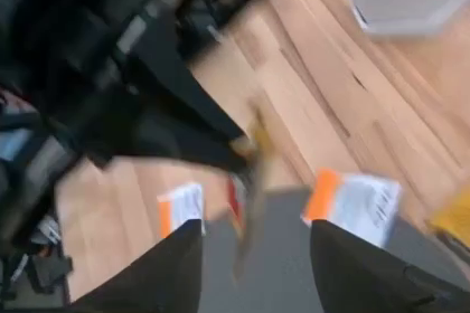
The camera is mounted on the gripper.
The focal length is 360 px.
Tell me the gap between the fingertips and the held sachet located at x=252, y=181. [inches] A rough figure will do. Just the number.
3
